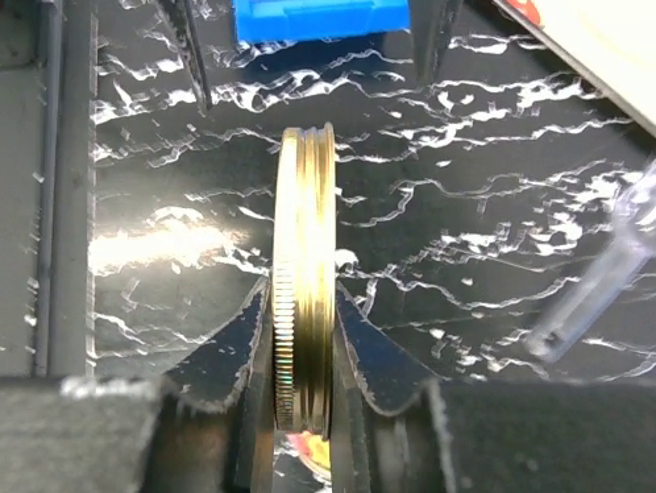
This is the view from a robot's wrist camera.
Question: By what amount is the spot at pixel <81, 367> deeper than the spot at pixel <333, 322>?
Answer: Approx. 0.259m.

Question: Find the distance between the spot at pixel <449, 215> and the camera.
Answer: Approx. 0.428m.

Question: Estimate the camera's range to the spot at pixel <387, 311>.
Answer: Approx. 0.401m.

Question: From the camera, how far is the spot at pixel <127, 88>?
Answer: Approx. 0.431m.

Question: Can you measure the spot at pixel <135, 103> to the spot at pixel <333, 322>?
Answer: Approx. 0.384m.

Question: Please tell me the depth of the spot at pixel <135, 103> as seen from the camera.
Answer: Approx. 0.427m.

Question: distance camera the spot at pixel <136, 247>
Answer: Approx. 0.394m.

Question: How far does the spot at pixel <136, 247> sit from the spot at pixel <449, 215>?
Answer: Approx. 0.252m.

